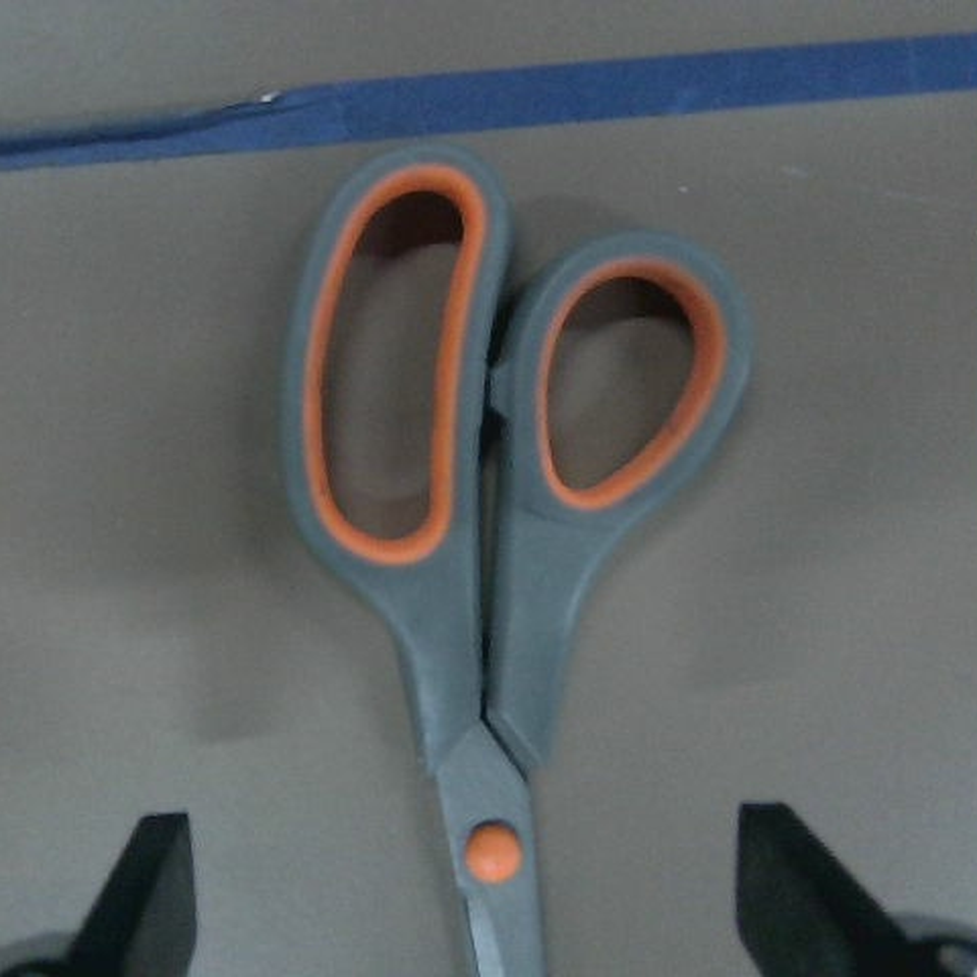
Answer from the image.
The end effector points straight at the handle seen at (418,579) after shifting 0.007 m to the left and 0.043 m up.
